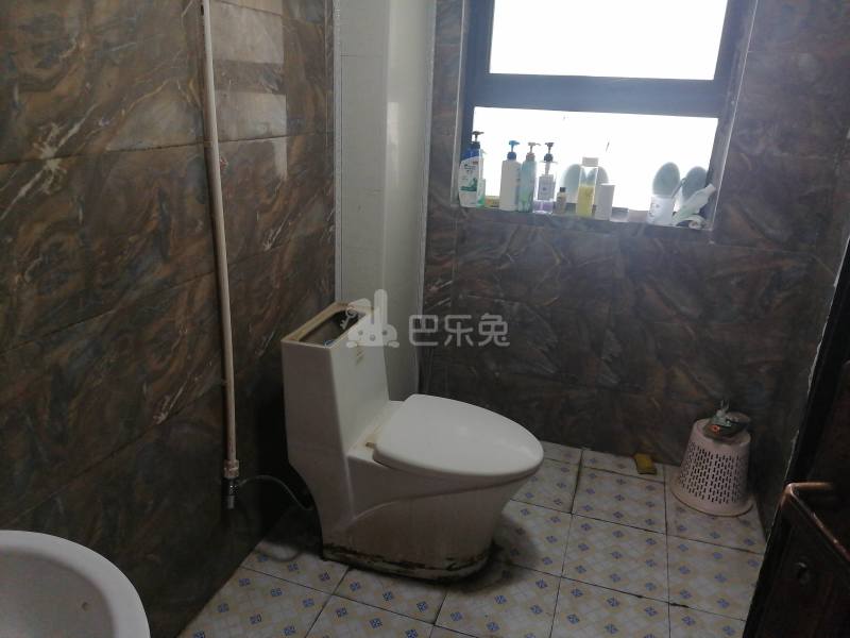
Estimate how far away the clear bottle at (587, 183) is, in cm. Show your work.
Opposite edges: (591, 156), (583, 216)
Physical size ~ 21.3 cm
Apparent size = sqrt((591 - 583)**2 + (216 - 156)**2) = 61 px
Focal length ~ 660 px
Depth = focal length * physical size / apparent size = 660 * 21.3 / 61 = 230.5 cm
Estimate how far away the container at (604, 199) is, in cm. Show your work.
Opposite edges: (606, 183), (602, 220)
Physical size ~ 13.3 cm
Apparent size = sqrt((606 - 602)**2 + (220 - 183)**2) = 37 px
Depth = focal length * physical size / apparent size = 660 * 13.3 / 37 = 237.2 cm
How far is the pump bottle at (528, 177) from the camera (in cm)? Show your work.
Opposite edges: (530, 142), (524, 211)
Physical size ~ 25.1 cm
Apparent size = sqrt((530 - 524)**2 + (211 - 142)**2) = 69 px
Depth = focal length * physical size / apparent size = 660 * 25.1 / 69 = 240.1 cm
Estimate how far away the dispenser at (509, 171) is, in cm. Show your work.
Opposite edges: (512, 140), (507, 210)
Physical size ~ 25.7 cm
Apparent size = sqrt((512 - 507)**2 + (210 - 140)**2) = 70 px
Depth = focal length * physical size / apparent size = 660 * 25.7 / 70 = 242.3 cm
